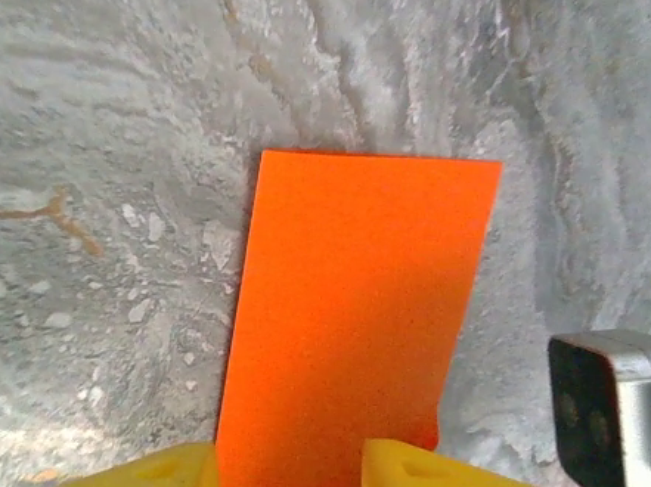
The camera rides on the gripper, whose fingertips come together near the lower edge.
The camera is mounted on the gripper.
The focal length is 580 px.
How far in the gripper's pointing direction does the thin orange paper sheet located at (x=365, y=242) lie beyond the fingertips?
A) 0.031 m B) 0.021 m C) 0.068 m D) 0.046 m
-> C) 0.068 m
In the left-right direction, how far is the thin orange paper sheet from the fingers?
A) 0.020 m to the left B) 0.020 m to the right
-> B) 0.020 m to the right
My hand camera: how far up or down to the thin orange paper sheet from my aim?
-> 0.010 m up
